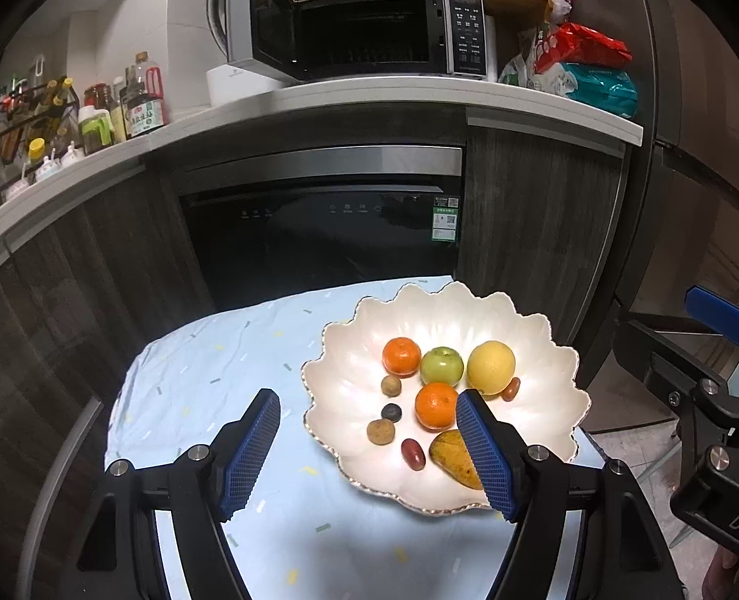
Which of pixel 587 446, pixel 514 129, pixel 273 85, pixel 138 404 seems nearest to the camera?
pixel 587 446

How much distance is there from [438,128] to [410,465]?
1.527 ft

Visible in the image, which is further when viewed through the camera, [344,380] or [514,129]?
[514,129]

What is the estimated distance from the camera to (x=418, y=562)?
17.5cm

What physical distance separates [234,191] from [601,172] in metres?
0.700

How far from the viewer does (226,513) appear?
58 millimetres

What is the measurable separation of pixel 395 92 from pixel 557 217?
0.354 meters

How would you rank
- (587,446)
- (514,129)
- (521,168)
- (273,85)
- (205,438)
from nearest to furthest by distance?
(587,446) < (205,438) < (514,129) < (521,168) < (273,85)

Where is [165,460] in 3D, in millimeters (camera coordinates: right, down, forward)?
(-232, 179, 245)

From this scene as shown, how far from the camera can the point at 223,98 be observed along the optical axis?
0.605 meters

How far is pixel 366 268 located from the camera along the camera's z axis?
59.7 centimetres

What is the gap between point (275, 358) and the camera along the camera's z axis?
14.90 inches

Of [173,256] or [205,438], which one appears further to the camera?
[173,256]

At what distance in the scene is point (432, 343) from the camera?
36.9cm

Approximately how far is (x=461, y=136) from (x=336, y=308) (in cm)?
34.3

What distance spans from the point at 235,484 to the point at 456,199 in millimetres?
505

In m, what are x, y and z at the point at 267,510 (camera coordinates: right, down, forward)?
(-0.096, 0.195, 0.218)

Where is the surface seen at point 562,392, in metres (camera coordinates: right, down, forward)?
(0.200, 0.092, 0.252)

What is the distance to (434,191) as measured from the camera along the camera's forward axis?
47.9 centimetres

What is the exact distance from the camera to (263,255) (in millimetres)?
613

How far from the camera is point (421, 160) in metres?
0.449

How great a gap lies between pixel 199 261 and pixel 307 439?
559 millimetres

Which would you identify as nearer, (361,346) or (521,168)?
(361,346)
